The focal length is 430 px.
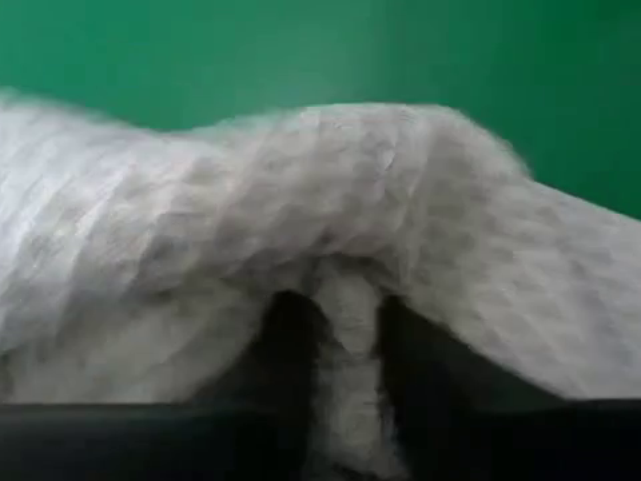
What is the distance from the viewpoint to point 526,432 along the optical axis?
4.7cm

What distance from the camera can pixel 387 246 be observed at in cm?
10.0

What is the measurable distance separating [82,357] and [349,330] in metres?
0.059

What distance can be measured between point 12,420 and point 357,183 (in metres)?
0.075

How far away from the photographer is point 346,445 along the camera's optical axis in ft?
0.312

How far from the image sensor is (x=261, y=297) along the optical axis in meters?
0.099

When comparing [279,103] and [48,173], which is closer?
[48,173]

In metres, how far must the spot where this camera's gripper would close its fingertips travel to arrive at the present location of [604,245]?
0.070

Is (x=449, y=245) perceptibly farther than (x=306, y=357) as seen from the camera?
Yes

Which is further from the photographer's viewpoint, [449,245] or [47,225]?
[449,245]

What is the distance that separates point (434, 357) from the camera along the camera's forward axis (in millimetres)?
73

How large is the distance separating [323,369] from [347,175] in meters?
0.044

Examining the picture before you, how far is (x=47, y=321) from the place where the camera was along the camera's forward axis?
0.284 ft

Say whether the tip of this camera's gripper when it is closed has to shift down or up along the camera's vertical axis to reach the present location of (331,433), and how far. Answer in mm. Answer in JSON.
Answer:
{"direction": "down", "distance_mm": 23}

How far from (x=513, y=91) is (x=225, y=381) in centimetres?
11.5

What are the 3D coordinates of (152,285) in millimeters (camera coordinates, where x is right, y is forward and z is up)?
(-36, 90, -9)

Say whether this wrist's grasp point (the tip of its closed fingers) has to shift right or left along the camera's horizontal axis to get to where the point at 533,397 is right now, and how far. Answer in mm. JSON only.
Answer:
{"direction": "right", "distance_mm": 23}

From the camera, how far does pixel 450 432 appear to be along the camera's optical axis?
0.214 feet

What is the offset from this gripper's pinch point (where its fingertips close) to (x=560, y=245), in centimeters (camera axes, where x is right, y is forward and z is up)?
(5.5, 0.1, 1.9)

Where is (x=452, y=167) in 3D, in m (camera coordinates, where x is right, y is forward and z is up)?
(0.032, 0.106, 0.018)

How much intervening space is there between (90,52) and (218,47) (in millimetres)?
37

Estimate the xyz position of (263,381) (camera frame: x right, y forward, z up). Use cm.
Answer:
(-0.8, 6.4, -2.1)

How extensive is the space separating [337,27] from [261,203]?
69mm

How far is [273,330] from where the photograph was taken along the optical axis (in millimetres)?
83

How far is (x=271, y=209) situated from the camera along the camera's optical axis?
91 millimetres
